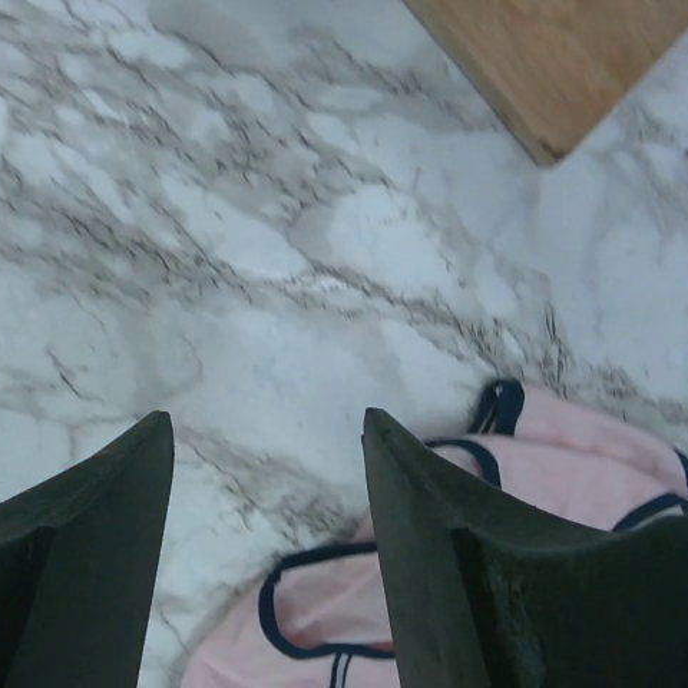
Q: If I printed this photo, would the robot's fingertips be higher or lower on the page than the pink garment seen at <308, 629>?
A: higher
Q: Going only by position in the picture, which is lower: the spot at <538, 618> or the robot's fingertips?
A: the spot at <538, 618>
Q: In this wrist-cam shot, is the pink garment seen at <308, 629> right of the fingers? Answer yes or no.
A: yes
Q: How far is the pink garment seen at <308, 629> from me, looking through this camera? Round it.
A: about 28 cm
